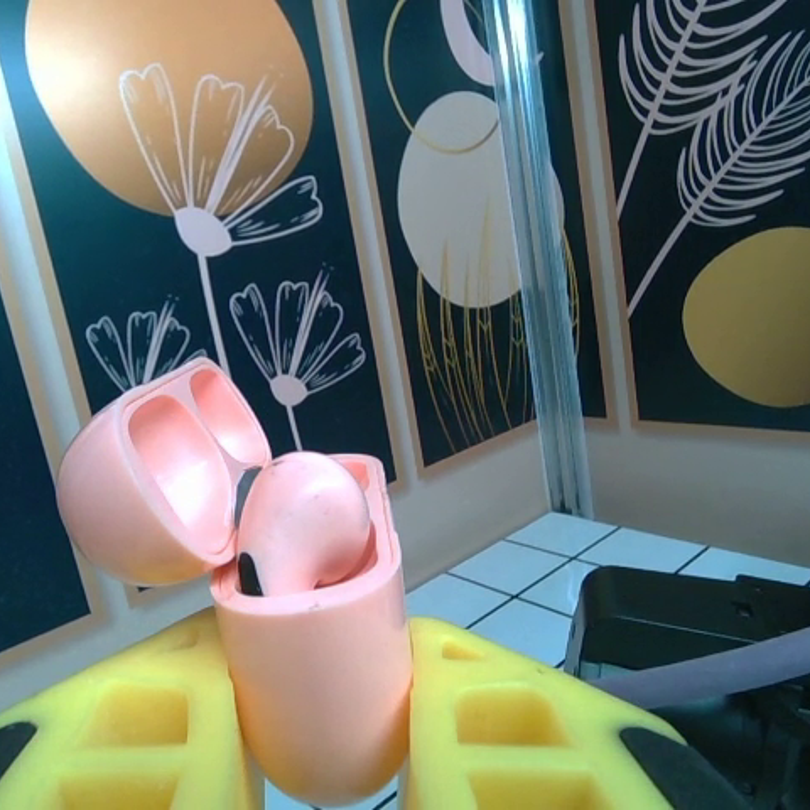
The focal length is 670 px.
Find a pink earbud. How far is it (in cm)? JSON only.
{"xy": [306, 522], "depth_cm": 7.1}
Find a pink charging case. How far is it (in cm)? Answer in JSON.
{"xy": [319, 658], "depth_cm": 6.5}
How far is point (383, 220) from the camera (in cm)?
72.1
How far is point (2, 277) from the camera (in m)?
0.51
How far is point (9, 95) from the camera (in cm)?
50.6
